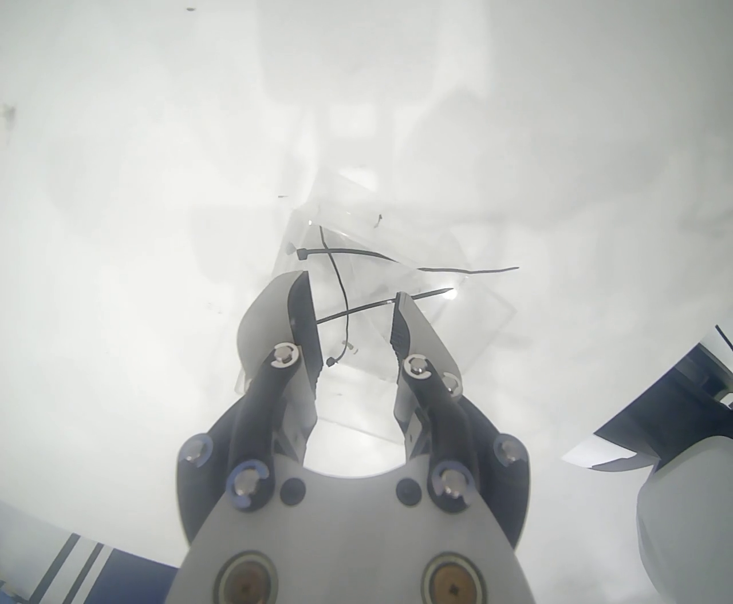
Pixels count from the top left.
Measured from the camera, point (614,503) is 137.8 centimetres away.
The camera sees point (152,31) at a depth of 9.9 centimetres.
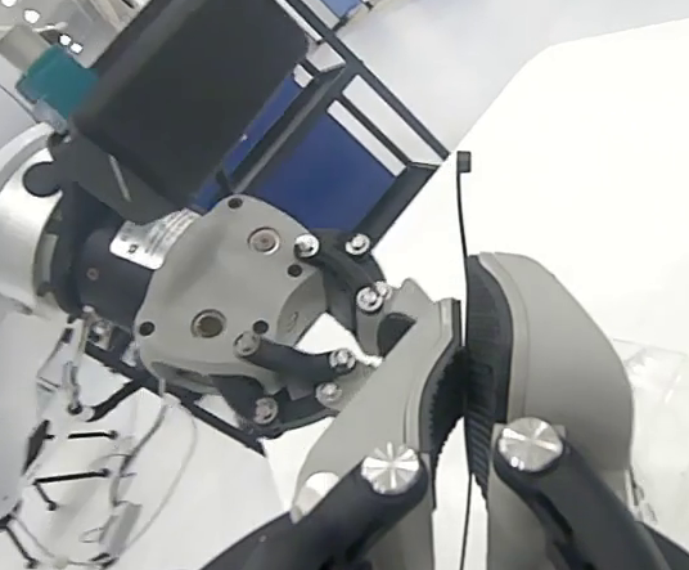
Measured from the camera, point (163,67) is 15.3 centimetres away.
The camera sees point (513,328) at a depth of 9.9 centimetres.
